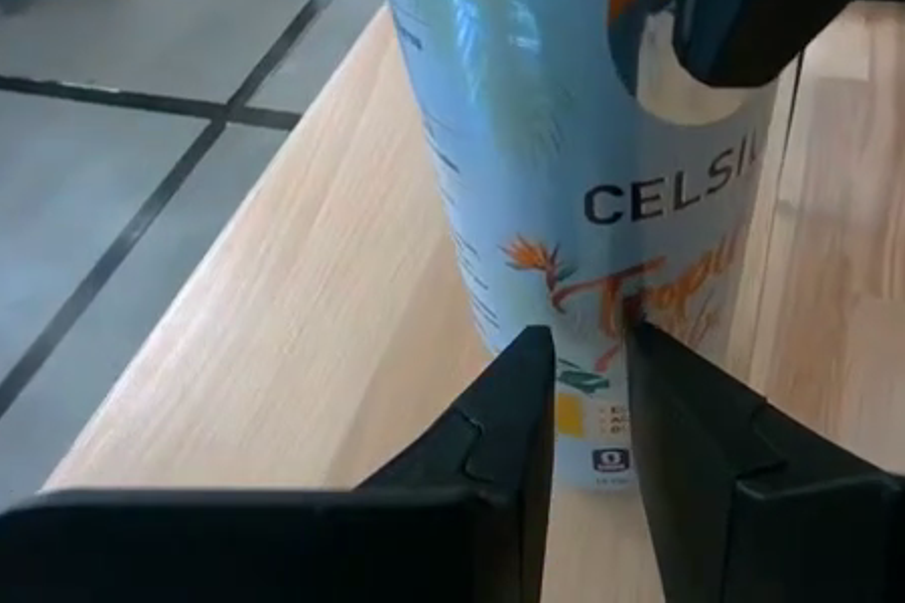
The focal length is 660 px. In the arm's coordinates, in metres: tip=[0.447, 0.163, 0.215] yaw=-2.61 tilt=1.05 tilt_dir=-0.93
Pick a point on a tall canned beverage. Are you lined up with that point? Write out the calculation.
Tall canned beverage: pixel (547, 117)
Spot straight below the gripper: (627, 500)
Gap right in the image: about 0.000 m
Gap up in the image: about 0.010 m
Image right, in the arm's axes = (cos(yaw), sin(yaw)) = (cos(-2.61), sin(-2.61)) = (-0.862, -0.507)
Image up, in the arm's axes = (-sin(yaw), cos(yaw)) = (0.507, -0.862)
Move = gap right * image right + gap up * image up = 0.000 * (-0.862, -0.507) + 0.010 * (0.507, -0.862) = (0.005, -0.009) m
Goal = tip + move = (0.447, 0.163) + (0.005, -0.009) = (0.452, 0.154) m
Distance to move = sqrt(0.005^2 + (-0.009)^2) = 0.010 m
Lined up (within 0.02 m)? 0.010 < 0.02, so yes
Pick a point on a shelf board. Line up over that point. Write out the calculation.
Shelf board: pixel (285, 321)
Spot straight below the gripper: (627, 500)
Gap right in the image: about -0.108 m
Gap up in the image: about 0.065 m
Image right, in the arm's axes = (cos(yaw), sin(yaw)) = (cos(-2.61), sin(-2.61)) = (-0.862, -0.507)
Image up, in the arm's axes = (-sin(yaw), cos(yaw)) = (0.507, -0.862)
Move = gap right * image right + gap up * image up = -0.108 * (-0.862, -0.507) + 0.065 * (0.507, -0.862) = (0.126, -0.001) m
Goal = tip + move = (0.447, 0.163) + (0.126, -0.001) = (0.573, 0.162) m
Distance to move = sqrt(0.126^2 + (-0.001)^2) = 0.126 m
Lined up already (within 0.02 m)? 0.126 >= 0.02, so no
